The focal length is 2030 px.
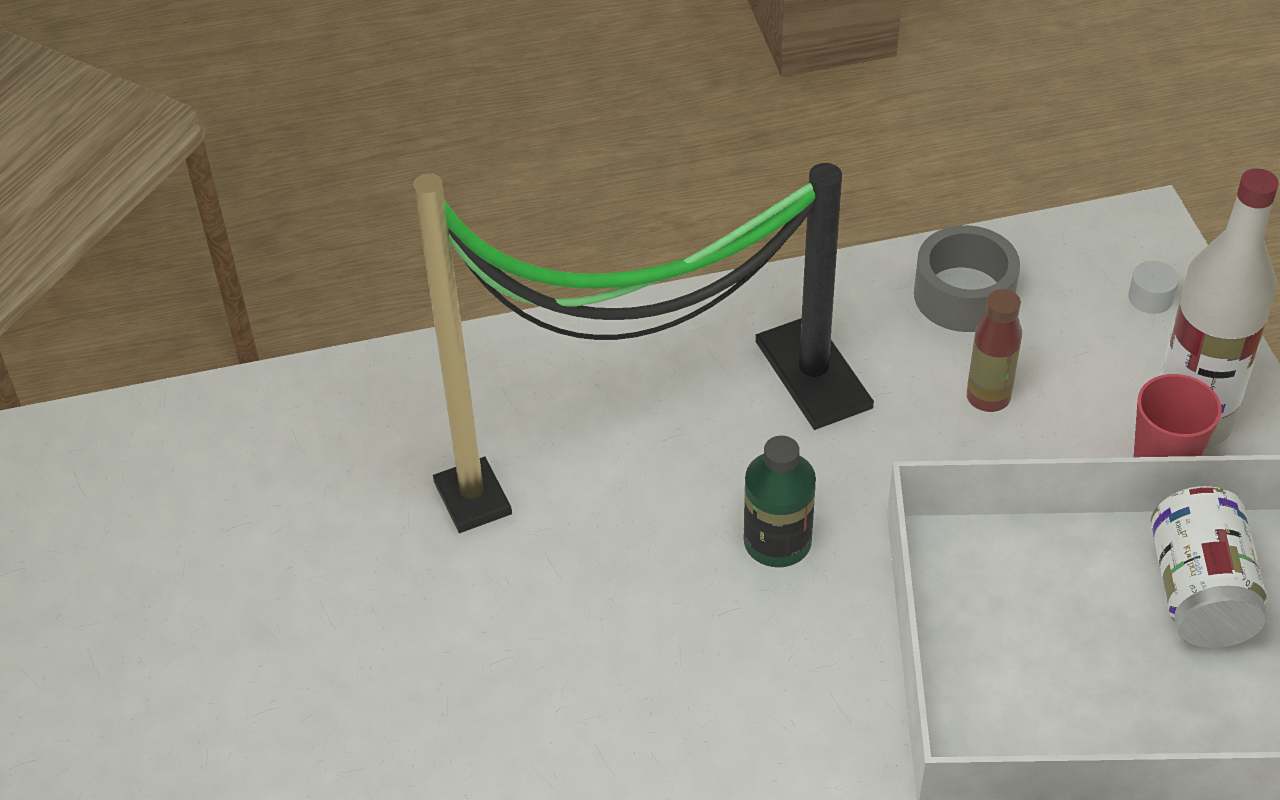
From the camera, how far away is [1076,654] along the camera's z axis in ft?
5.645

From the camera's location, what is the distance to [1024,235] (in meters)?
2.050

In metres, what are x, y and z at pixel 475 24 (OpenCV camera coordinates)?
(-0.269, -0.613, 3.308)

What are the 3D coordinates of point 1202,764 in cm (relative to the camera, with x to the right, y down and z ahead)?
(43.8, 28.4, 157.7)

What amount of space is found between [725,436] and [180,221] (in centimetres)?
140.3

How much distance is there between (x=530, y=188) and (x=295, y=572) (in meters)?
1.347

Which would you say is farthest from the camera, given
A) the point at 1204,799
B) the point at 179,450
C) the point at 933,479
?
the point at 179,450

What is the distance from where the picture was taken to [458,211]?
9.925ft

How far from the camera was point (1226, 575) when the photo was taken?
1672 millimetres

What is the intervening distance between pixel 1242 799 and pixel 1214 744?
0.185ft

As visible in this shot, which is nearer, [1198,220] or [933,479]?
[933,479]

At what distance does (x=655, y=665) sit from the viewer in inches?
68.00

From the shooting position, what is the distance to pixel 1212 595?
1.667m

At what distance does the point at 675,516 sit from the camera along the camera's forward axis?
1.830 m

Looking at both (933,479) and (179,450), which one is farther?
(179,450)

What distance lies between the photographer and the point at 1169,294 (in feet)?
6.428

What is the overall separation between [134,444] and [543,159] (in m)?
1.303
